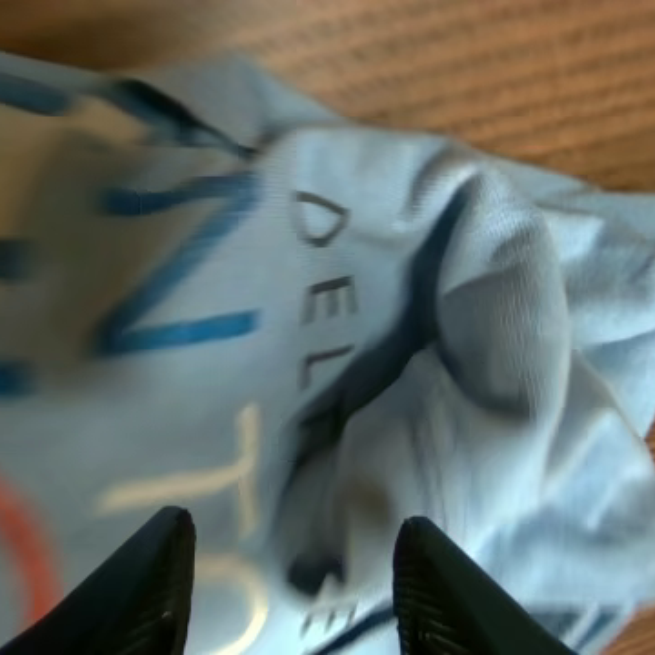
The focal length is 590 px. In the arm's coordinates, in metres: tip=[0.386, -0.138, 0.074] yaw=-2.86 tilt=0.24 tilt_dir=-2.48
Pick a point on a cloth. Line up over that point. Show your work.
Cloth: at (302, 381)
Where the gripper would land: (255, 419)
Error right in the picture ≈ 0.012 m
Error up in the picture ≈ 0.005 m
Picture right, in the arm's axes = (cos(yaw), sin(yaw)) = (cos(-2.86), sin(-2.86)) = (-0.961, -0.278)
Picture up, in the arm's axes = (-sin(yaw), cos(yaw)) = (0.278, -0.961)
Move = error right × picture right + error up × picture up = 0.012 × (-0.961, -0.278) + 0.005 × (0.278, -0.961) = (-0.010, -0.008) m
New position = tip + move = (0.386, -0.138) + (-0.010, -0.008) = (0.376, -0.146) m
Distance to move = √((-0.010)² + (-0.008)²) = 0.013 m
Lined up already (within 0.02 m)? 0.013 < 0.02, so yes
